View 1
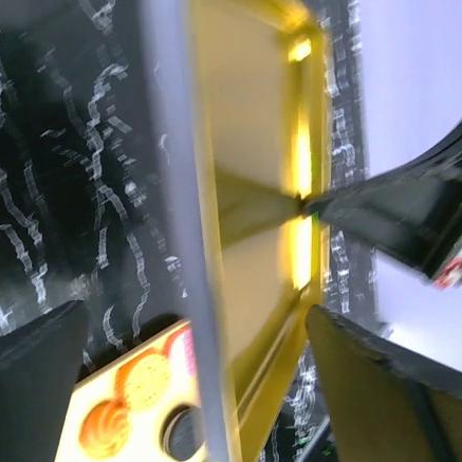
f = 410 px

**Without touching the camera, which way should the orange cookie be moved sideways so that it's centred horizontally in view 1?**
right

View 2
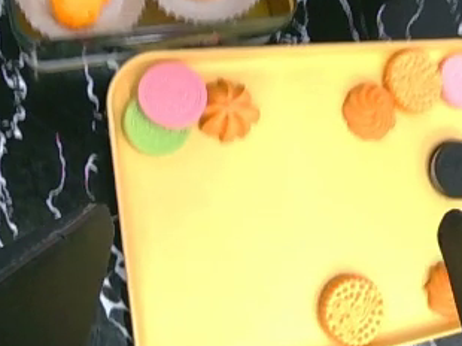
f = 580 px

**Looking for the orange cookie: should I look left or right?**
right

